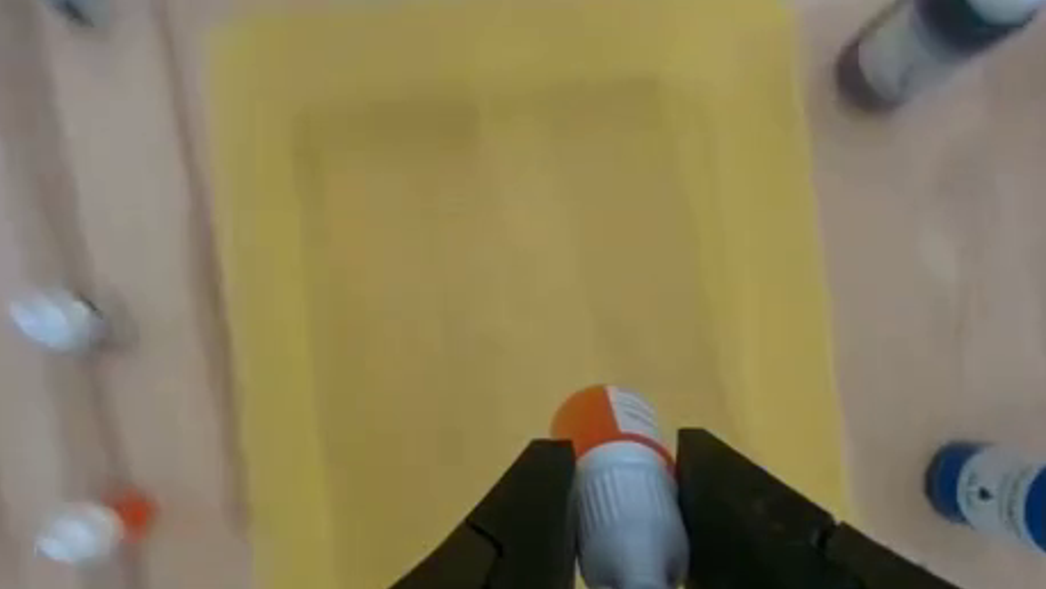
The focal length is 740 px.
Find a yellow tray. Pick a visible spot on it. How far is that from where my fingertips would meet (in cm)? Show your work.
Where the fingertips would meet: at (623, 458), depth: about 10.9 cm
Yellow tray: at (519, 211), depth: about 28.2 cm
Forward = object depth - fingertip depth = 28.2 - 10.9 = 17.3 cm
Right of the fingertips: about -2.3 cm
Down from the fingertips: about -6.5 cm
Distance = sqrt(forward^2 + right^2 + down^2) = sqrt(17.3^2 + (-2.3)^2 + (-6.5)^2) = 18.6 cm
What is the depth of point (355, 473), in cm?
27.6
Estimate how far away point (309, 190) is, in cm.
27.6
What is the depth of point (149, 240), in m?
0.271
